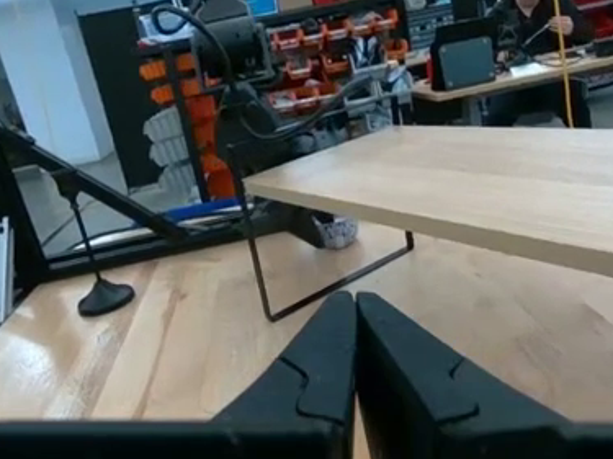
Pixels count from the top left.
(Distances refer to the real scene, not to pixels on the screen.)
What is the direct line distance between pixel column 388, row 44 and pixel column 422, row 391? 239 cm
Report the depth value at pixel column 72, row 116. 443 cm
What's the distance from my viewpoint to pixel column 422, row 391? 7 cm
does pixel column 317, row 12 sit further than 300 cm away from the lens
Return a boolean. false
Which is farther from the spot the photo was taken from, pixel column 303, row 245 or pixel column 275, row 2? pixel column 275, row 2
Report the depth value at pixel column 388, row 44. 229 cm
